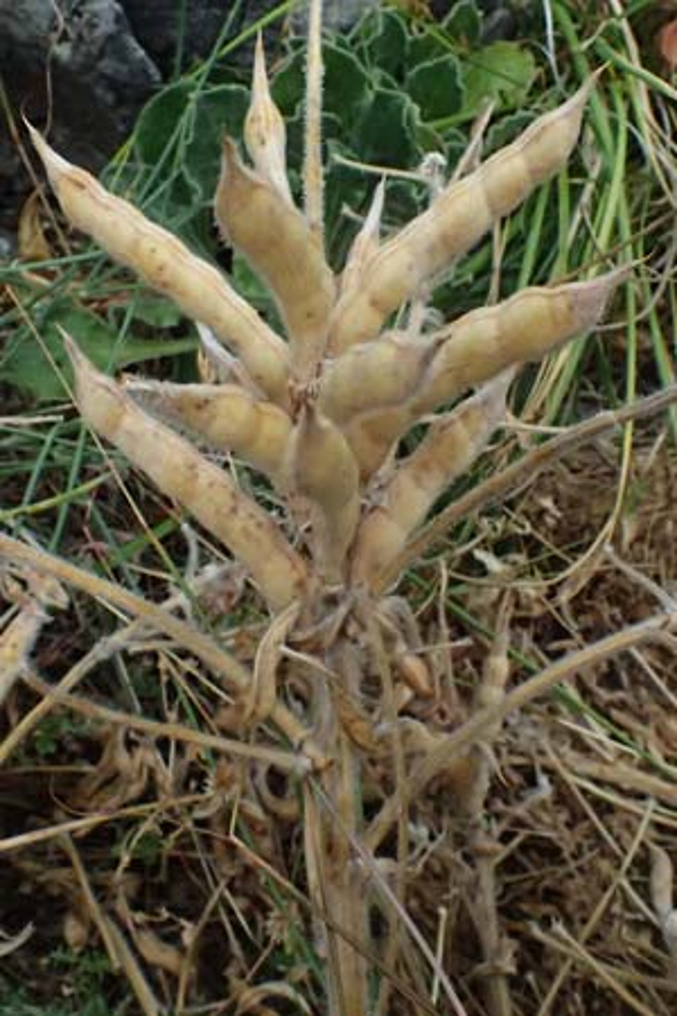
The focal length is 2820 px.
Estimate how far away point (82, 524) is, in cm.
58.2
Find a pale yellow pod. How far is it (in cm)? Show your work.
Pixel: (168, 269)
Edges: (30, 129), (287, 375)
Span in the image = sqrt((287 - 30)^2 + (375 - 129)^2) = 356 px
Real span ≈ 5.4 cm
Distance from the camera = focal length * real span / span in the image = 2820 * 5.4 / 356 = 42.8 cm
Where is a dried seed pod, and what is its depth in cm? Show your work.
Pixel: (484, 355)
Edges: (350, 443), (623, 269)
Span in the image = sqrt((623 - 350)^2 + (443 - 269)^2) = 324 px
Real span ≈ 4.8 cm
Distance from the camera = focal length * real span / span in the image = 2820 * 4.8 / 324 = 41.8 cm
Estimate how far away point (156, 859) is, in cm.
54.9
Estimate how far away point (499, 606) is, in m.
0.57
